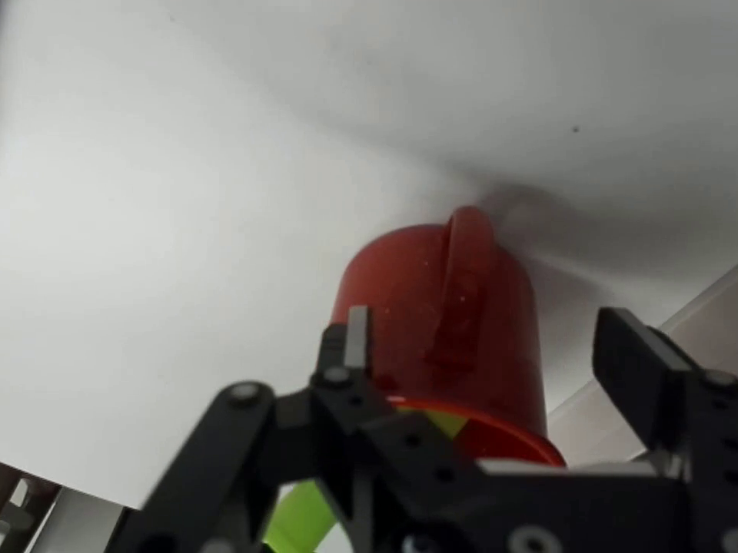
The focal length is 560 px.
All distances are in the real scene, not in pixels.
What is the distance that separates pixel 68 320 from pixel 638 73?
0.943 ft

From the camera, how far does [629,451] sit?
220mm

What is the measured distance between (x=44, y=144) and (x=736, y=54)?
0.233 meters

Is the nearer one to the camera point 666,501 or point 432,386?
point 666,501

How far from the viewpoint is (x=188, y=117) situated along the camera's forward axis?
19.7cm

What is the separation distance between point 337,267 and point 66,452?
0.326 metres

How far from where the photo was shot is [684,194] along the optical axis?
0.617ft

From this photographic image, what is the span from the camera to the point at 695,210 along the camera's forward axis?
7.55 inches

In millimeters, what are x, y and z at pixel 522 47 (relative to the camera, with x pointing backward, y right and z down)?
(-161, 44, -66)

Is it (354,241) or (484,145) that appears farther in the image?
(354,241)

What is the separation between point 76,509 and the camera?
1190 millimetres

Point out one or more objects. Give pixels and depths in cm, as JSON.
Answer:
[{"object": "cup", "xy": [417, 322], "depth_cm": 17.9}]

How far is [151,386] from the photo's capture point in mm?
341

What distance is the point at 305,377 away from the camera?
1.009 ft

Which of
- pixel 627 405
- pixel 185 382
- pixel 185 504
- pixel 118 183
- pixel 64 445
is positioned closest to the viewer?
pixel 185 504

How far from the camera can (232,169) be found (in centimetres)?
21.1

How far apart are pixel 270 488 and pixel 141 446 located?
337 mm

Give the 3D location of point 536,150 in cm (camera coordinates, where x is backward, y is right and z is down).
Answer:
(-18.5, 5.5, -4.2)
